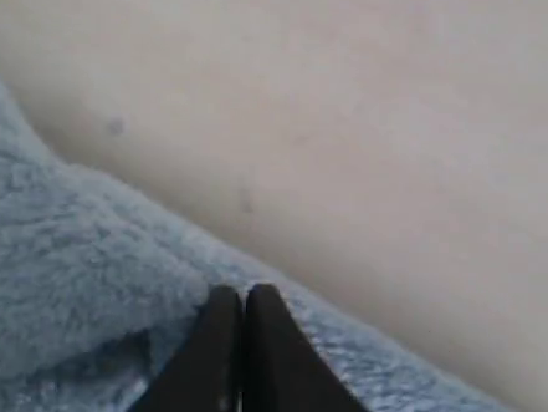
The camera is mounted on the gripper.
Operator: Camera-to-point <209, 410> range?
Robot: I'd say 7.6 cm.
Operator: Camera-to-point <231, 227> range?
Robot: I'd say 15.8 cm.
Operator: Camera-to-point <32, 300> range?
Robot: I'd say 12.9 cm.
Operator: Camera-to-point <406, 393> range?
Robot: I'd say 15.0 cm.
